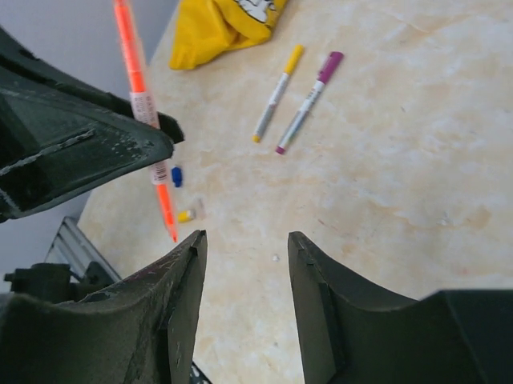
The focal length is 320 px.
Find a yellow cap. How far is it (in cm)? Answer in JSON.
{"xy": [298, 51], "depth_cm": 41.5}
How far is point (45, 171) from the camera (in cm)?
14.8
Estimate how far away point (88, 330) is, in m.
0.045
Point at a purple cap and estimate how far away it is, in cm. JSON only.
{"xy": [335, 58], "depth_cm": 37.3}
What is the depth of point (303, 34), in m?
0.429
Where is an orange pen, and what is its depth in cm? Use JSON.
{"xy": [143, 104], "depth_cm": 13.9}
